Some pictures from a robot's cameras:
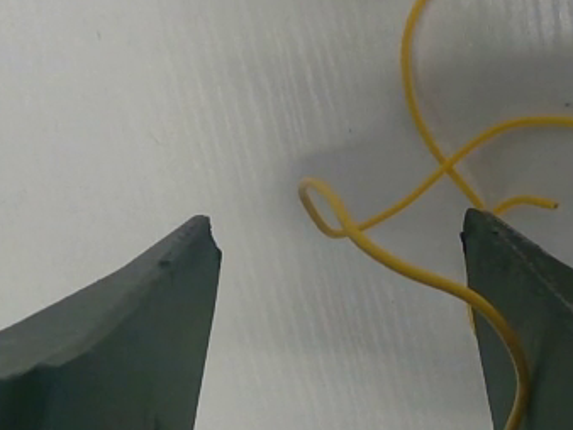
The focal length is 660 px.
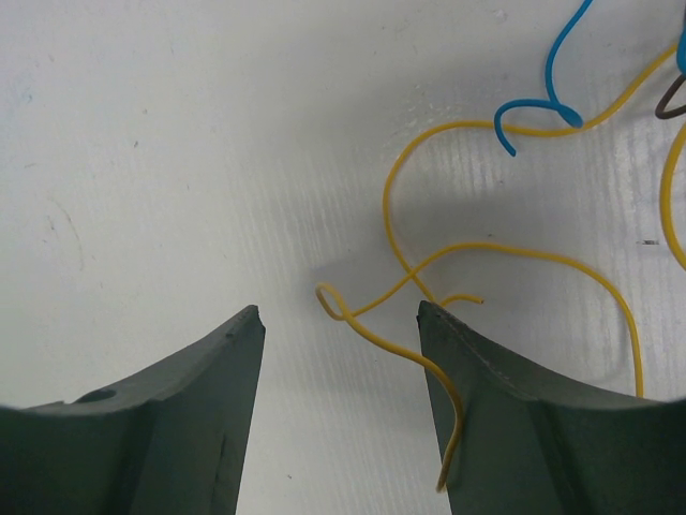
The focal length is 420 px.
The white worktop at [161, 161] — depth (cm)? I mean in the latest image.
19.6

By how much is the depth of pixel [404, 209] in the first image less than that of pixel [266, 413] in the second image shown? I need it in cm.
3.7

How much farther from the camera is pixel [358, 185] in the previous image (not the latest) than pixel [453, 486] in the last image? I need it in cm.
6.5

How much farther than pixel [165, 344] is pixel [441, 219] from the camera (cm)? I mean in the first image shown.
5.4

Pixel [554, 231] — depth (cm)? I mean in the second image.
13.7

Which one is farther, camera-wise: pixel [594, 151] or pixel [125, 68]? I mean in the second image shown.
pixel [125, 68]

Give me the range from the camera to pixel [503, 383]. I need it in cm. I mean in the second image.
7.8

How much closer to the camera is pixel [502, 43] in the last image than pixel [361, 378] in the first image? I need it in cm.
5.9

